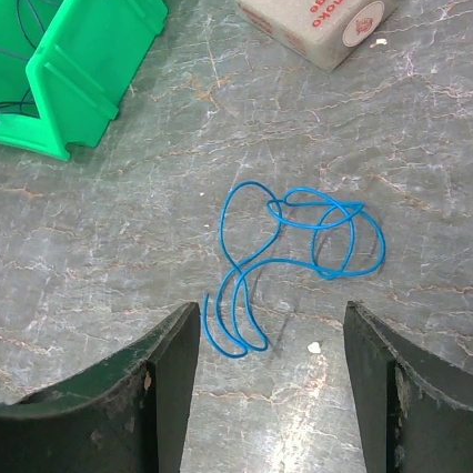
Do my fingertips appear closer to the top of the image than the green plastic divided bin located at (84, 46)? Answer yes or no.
No.
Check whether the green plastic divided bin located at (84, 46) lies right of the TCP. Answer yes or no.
No.
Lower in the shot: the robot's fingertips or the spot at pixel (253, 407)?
In the shot, the spot at pixel (253, 407) appears lower than the robot's fingertips.
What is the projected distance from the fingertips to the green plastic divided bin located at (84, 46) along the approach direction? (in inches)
Something like 10.1 inches.
